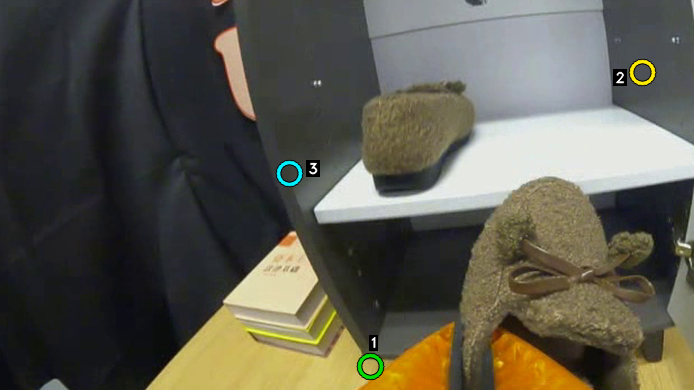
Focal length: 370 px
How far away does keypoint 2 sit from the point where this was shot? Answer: The depth is 28.0 centimeters.
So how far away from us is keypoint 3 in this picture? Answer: Estimated at 28.4 centimeters.
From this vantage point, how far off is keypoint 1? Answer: It's roughly 46.1 centimeters from the lens.
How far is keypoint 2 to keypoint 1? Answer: About 54.7 centimeters apart.
